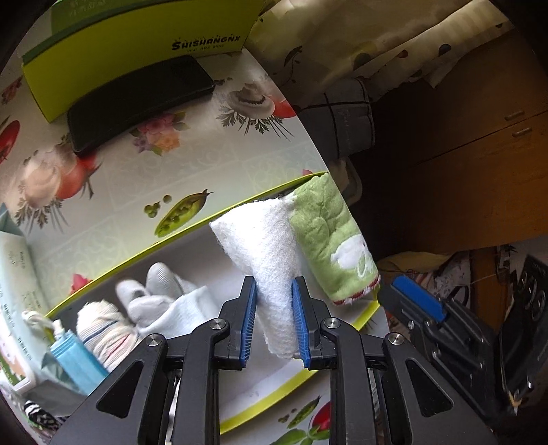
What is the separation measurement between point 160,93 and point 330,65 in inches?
10.42

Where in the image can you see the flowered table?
(130, 178)

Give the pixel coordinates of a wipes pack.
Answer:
(17, 274)

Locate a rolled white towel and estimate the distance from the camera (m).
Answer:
(267, 246), 0.113 m

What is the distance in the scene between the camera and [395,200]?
803 mm

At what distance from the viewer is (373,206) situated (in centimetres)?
90.6

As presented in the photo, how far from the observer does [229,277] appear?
169 millimetres

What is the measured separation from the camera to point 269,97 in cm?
22.0

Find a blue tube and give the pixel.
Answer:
[75,356]

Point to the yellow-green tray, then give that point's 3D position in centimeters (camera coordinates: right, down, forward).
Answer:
(164, 239), at (-7.1, 0.7, 12.5)

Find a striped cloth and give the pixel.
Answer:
(102, 328)

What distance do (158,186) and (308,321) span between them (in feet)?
0.510

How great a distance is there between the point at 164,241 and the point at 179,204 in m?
0.049

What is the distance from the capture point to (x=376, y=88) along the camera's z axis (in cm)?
52.4

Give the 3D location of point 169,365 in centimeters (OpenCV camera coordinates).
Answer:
(-3.9, 5.1, 6.0)

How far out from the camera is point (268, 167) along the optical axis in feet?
0.669

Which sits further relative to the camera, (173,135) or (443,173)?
(443,173)

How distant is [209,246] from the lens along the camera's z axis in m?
0.166

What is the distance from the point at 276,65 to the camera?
0.825ft

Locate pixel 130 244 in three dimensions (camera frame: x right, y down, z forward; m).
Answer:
(-0.115, 0.012, 0.142)

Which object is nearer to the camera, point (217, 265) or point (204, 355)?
point (204, 355)

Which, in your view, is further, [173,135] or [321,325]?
[173,135]

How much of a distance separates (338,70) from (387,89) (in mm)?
424
